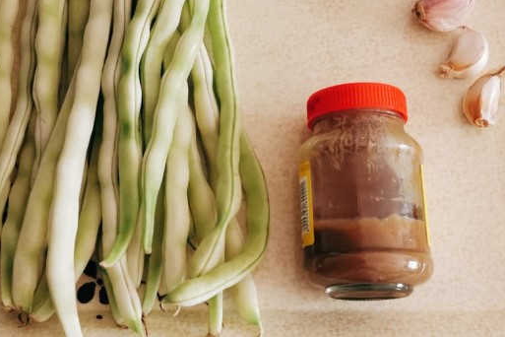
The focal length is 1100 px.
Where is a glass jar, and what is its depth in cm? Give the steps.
Position in the image: (362, 195)
Endpoints: (352, 83), (372, 298)
Apparent size = √((372 - 352)² + (298 - 83)²) = 216 px
True size ≈ 9.9 cm
Depth = focal length · true size / apparent size = 1100 · 9.9 / 216 = 50.4 cm
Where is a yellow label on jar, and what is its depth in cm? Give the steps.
Position in the image: (306, 204)
Endpoints: (304, 162), (307, 245)
Apparent size = √((307 - 304)² + (245 - 162)²) = 83 px
True size ≈ 4.0 cm
Depth = focal length · true size / apparent size = 1100 · 4.0 / 83 = 53.0 cm
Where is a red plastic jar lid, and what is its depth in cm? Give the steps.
Position in the image: (356, 100)
Endpoints: (307, 102), (406, 96)
Apparent size = √((406 - 307)² + (102 - 96)²) = 99 px
True size ≈ 4.7 cm
Depth = focal length · true size / apparent size = 1100 · 4.7 / 99 = 52.2 cm
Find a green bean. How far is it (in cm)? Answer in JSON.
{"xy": [29, 148], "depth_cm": 53.5}
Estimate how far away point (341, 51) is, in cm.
58.0
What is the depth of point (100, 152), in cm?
52.5
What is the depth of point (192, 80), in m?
0.547
